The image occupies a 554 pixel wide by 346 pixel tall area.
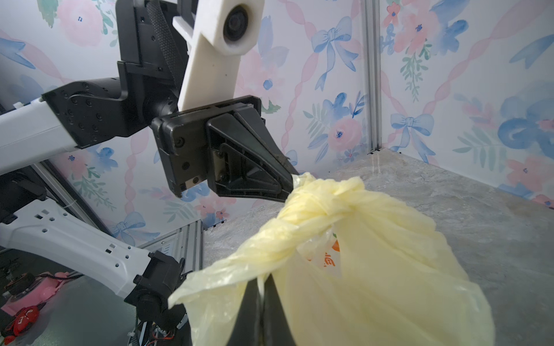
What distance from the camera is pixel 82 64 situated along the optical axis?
448 millimetres

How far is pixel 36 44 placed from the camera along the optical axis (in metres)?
0.419

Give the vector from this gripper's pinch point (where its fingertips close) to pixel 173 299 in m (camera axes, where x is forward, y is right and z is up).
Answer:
(0.001, -0.046, -0.008)

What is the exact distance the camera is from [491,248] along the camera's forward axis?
348mm

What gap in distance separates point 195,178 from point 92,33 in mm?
511

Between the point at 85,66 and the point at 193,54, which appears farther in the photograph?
the point at 85,66

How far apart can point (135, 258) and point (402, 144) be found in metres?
0.806

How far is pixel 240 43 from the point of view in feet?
0.410

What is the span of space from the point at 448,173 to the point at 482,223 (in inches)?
6.73

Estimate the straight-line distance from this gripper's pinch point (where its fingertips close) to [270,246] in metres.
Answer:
0.020

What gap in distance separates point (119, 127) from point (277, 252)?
0.211 m

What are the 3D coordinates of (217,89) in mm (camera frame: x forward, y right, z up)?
(159, -39, 64)

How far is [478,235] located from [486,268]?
72mm

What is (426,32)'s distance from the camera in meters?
0.485

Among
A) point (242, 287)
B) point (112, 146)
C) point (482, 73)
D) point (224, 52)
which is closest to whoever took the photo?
point (242, 287)

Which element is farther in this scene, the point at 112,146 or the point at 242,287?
the point at 112,146

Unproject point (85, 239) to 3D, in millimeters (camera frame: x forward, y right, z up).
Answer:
(312, -289, -99)

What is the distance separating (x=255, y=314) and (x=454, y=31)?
662mm

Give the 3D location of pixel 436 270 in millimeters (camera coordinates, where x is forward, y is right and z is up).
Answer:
(107, 95, -50)

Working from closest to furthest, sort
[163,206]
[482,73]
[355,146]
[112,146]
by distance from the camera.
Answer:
[482,73]
[112,146]
[163,206]
[355,146]

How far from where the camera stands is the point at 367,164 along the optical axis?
66.4cm

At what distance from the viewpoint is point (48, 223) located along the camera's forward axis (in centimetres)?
29.2

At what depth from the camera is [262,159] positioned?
13.7 centimetres

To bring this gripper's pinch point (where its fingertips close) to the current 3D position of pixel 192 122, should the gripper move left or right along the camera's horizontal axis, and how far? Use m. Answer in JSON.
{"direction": "left", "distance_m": 0.052}

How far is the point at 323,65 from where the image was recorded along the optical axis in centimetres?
61.2

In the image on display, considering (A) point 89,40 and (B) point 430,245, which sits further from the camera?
(A) point 89,40

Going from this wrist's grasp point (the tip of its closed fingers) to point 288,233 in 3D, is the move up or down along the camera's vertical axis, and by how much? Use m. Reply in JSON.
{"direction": "up", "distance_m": 0.024}
